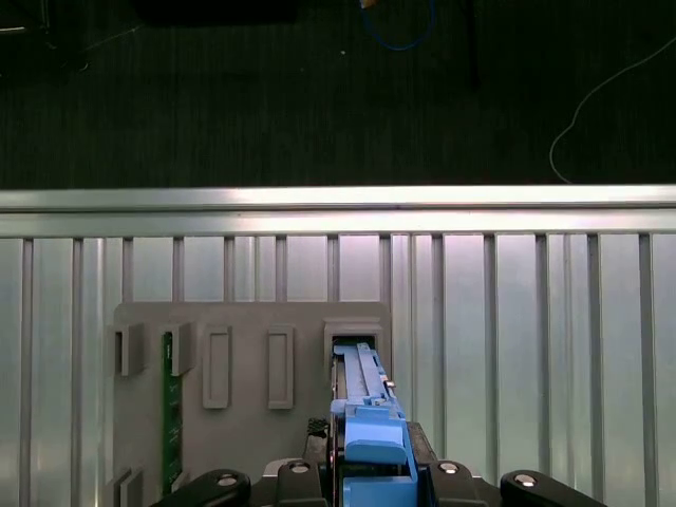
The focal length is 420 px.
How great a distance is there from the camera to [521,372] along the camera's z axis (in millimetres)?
316

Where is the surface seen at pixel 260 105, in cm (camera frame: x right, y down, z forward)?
(-21.0, -41.4, 112.2)

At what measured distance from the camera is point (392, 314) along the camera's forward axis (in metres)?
0.32

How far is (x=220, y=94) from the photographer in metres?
1.12

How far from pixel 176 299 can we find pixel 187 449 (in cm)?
11.1

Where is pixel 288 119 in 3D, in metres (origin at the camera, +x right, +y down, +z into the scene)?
(-0.133, -0.373, 1.119)

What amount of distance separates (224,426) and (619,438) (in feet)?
0.98

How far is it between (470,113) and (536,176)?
0.24 meters

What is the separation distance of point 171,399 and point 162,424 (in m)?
0.02

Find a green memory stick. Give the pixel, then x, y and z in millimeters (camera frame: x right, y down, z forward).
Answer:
[167, 406], at (-118, 102, 287)

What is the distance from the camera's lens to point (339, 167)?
111.3cm

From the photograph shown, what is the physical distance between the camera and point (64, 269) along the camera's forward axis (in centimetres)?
31.9

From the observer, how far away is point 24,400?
0.32 meters

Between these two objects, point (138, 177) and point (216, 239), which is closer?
point (216, 239)

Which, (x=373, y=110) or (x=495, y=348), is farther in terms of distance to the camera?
(x=373, y=110)

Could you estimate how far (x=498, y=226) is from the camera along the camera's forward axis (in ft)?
1.05

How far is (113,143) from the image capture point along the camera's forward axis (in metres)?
1.12
